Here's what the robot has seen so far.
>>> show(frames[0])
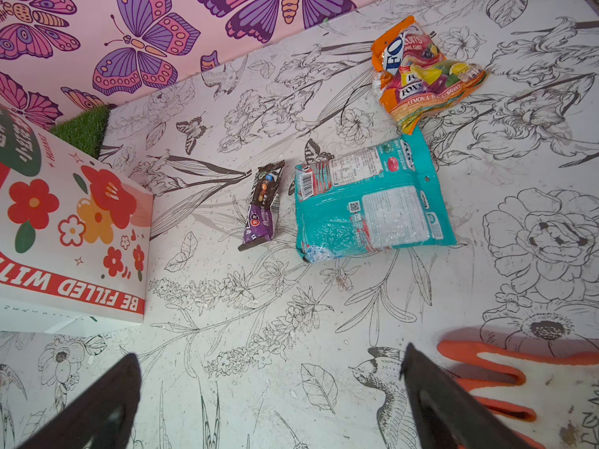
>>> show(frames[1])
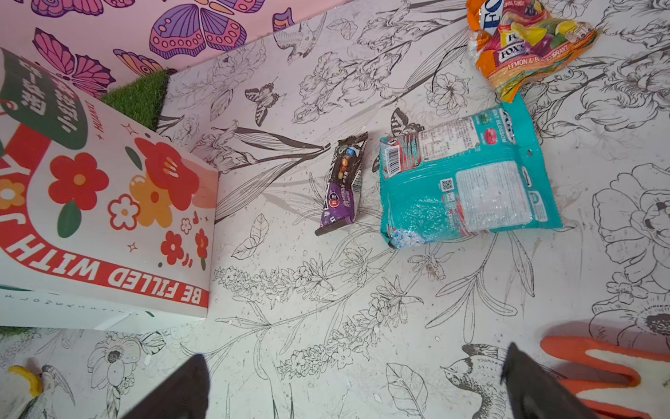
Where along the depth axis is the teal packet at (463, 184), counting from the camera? 28.8 centimeters
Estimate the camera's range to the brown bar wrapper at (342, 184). 35.4 centimeters
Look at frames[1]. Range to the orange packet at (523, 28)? 30.3 centimeters
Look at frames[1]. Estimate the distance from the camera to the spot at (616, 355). 20.1 centimeters
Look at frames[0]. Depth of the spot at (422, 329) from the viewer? 28.3 centimeters
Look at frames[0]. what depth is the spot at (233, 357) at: 31.7 centimeters
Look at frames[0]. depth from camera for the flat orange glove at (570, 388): 22.5 centimeters
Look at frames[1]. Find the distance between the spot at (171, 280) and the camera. 35.5 centimeters
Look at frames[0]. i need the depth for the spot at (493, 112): 34.9 centimeters
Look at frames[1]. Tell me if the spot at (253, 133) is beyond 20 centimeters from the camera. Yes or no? yes
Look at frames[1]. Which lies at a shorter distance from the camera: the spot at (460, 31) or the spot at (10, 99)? the spot at (10, 99)
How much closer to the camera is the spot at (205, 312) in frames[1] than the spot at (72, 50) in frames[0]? 11.5 centimeters
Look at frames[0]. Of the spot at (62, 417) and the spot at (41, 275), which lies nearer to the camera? the spot at (62, 417)
